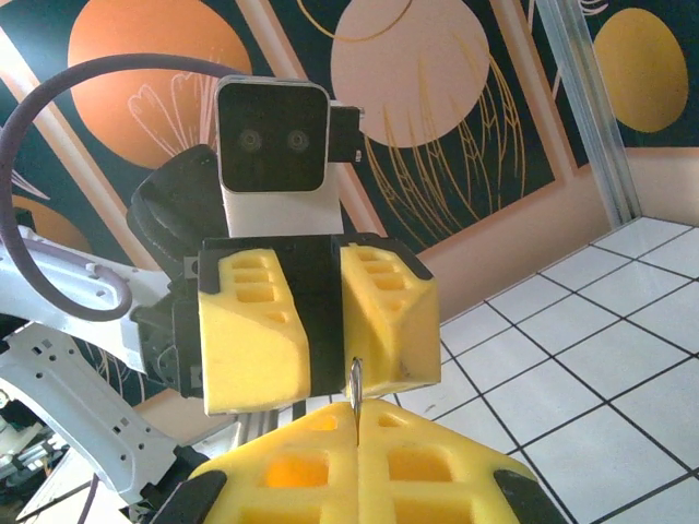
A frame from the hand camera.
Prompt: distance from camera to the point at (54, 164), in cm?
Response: around 65.1 centimeters

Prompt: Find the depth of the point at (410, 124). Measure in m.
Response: around 0.704 meters

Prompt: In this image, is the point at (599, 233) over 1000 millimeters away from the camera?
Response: no

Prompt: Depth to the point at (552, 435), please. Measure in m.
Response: around 0.436 meters

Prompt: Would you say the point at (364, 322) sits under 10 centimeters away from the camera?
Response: no

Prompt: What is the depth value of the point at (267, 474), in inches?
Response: around 2.7 inches

